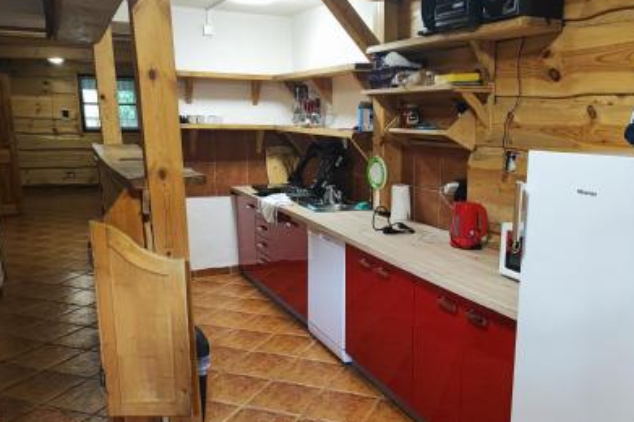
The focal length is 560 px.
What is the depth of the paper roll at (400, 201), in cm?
359.6
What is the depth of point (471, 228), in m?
2.88
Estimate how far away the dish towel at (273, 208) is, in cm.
426.2
